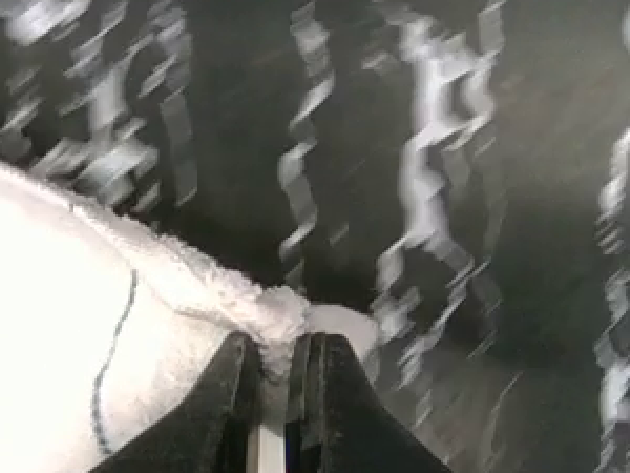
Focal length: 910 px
<question>Please tell me the depth of the spot at [271, 270] as seen from the camera. (Unit: metres)</question>
<answer>0.271 m</answer>
<question>What's the camera's distance to the spot at [38, 53] in metres?</question>
<answer>0.288 m</answer>
<question>Find the distance between the spot at [38, 106] and the spot at [568, 436]. (Unit: metres)</question>
<answer>0.188 m</answer>
<question>what is distance of the spot at [187, 146] to the camera
(Unit: metres)</question>
<answer>0.276 m</answer>
<question>Report the depth value at the spot at [393, 385]. (Unit: metres)</question>
<answer>0.262 m</answer>
